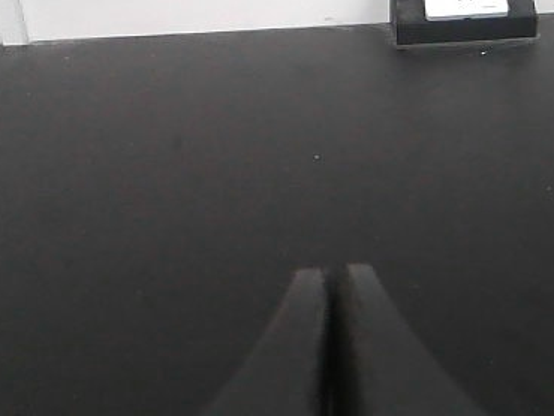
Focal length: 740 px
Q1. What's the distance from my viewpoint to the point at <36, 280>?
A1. Looks like 435 millimetres.

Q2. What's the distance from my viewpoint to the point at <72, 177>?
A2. Looks like 543 millimetres.

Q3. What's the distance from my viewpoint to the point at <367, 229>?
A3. Looks like 443 millimetres.

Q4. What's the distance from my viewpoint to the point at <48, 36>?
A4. Looks like 860 millimetres.

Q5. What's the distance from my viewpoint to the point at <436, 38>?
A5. Looks like 741 millimetres.

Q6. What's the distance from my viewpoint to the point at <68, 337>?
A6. Looks like 388 millimetres.

